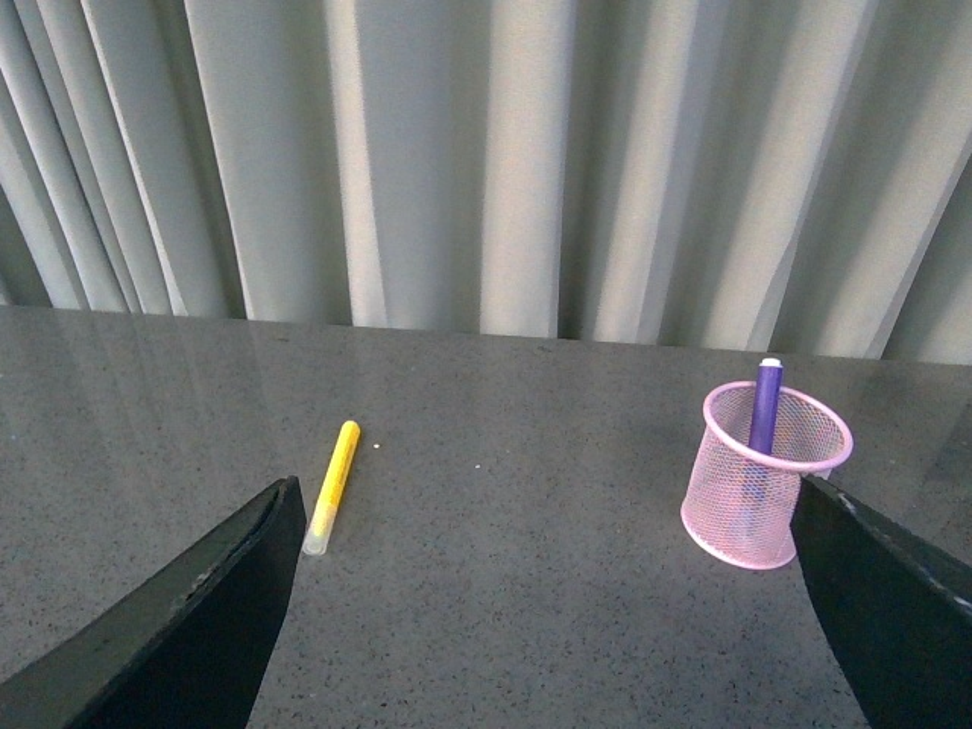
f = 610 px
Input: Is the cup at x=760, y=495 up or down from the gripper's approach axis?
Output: Down.
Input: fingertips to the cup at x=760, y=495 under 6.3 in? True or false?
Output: False.
